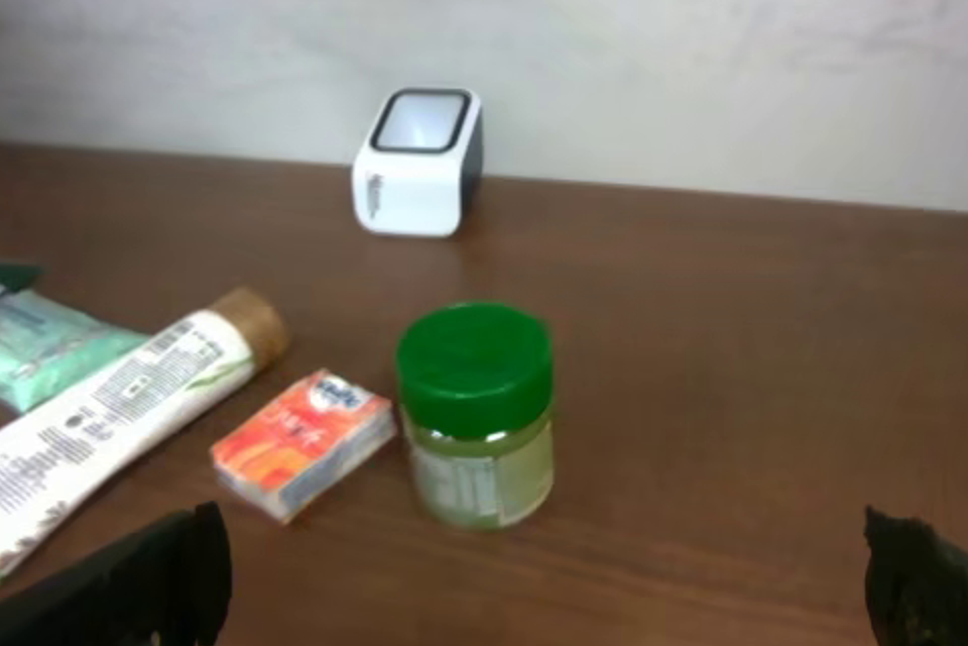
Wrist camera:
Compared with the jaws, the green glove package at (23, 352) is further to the left in the image.
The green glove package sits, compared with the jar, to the left in the photo.
